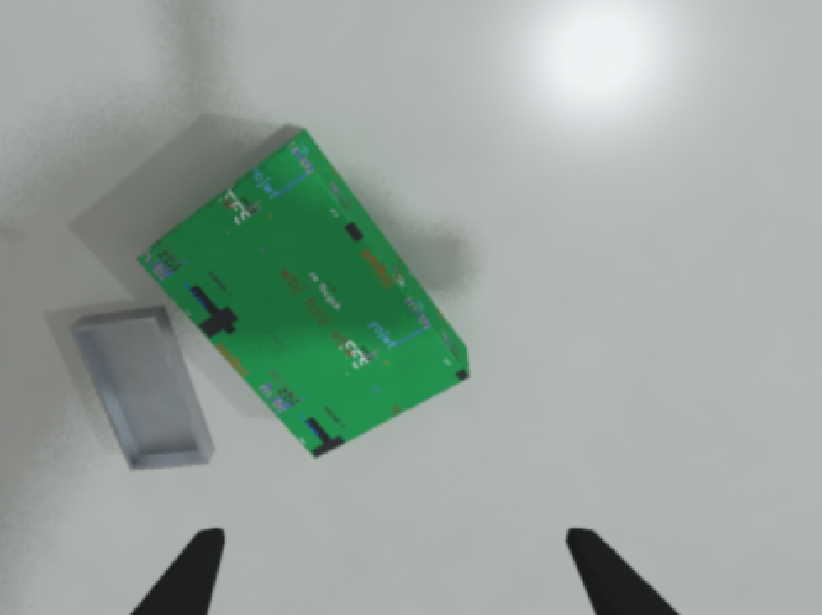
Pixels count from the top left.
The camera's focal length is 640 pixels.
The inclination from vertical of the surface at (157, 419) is 90°.
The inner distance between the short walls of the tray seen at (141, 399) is 70 mm.
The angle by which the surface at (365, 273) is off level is 0°.
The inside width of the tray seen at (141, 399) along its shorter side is 33 mm.
